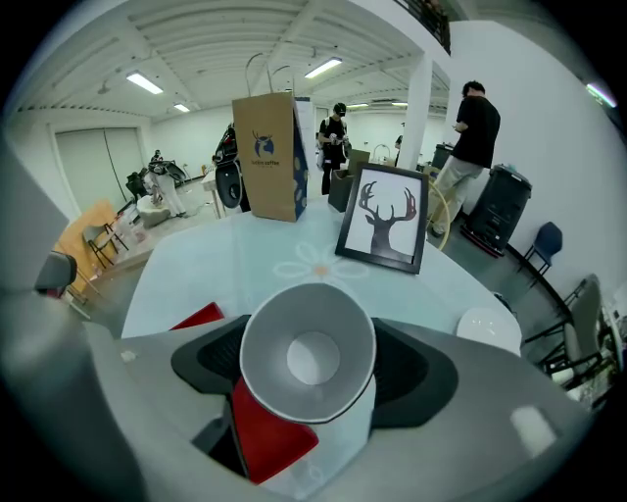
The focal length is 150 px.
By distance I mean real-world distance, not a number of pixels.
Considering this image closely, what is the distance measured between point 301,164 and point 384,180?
17.3 cm

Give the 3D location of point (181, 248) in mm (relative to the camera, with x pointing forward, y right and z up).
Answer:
(279, -304, -2)

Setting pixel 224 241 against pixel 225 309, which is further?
pixel 224 241

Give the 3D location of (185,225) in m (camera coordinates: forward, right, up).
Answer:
(2.090, -2.187, 0.389)

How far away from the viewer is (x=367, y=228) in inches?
9.95

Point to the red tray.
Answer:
(266, 435)

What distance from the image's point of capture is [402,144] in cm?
171.0

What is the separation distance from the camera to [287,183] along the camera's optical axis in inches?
11.40

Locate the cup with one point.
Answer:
[309, 364]

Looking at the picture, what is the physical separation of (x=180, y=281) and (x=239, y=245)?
13.3 centimetres

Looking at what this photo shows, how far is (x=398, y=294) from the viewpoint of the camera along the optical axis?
0.199 metres

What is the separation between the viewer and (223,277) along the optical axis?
224 millimetres

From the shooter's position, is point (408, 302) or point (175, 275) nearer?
point (408, 302)

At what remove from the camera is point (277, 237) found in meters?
0.310

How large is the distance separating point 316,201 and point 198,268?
369mm

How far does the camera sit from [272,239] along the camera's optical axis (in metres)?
0.305

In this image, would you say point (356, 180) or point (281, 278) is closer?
point (281, 278)

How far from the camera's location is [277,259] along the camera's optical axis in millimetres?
260

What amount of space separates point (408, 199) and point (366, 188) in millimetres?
81
